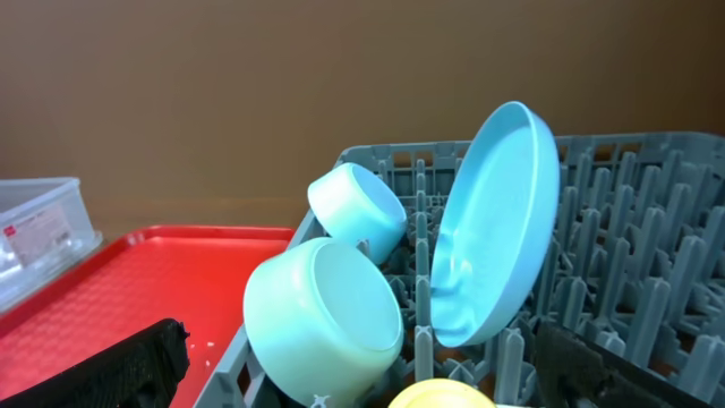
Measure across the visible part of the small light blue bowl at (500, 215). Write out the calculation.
Actual size ≈ 15.1 cm
Edge pixels: (461, 345), (531, 111)
Size in the image = sqrt((531 - 461)^2 + (345 - 111)^2) = 244 px
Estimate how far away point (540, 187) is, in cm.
18.4
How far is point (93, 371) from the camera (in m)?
0.065
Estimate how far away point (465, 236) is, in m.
0.347
